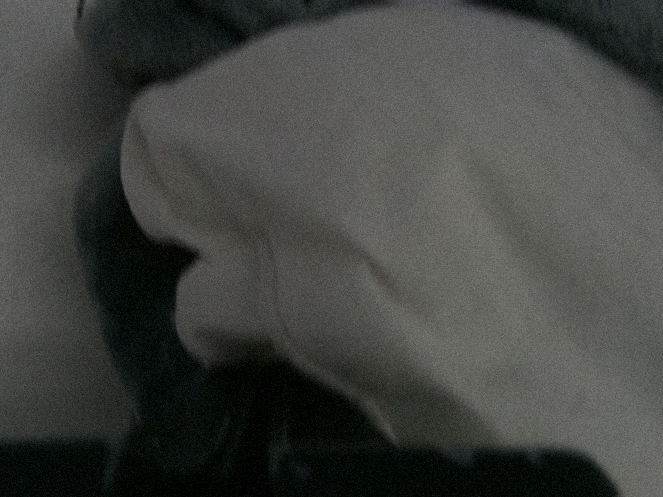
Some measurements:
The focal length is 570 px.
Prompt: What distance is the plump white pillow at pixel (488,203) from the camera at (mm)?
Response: 103

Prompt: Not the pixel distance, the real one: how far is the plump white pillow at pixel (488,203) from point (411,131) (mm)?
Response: 18

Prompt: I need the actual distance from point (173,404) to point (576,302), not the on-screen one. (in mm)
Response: 72

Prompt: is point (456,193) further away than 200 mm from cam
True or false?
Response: false

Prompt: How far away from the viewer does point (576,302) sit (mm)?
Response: 105

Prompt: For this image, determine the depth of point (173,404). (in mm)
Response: 91

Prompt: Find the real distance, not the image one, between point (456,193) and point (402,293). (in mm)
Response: 20

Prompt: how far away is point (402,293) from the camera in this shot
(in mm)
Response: 95

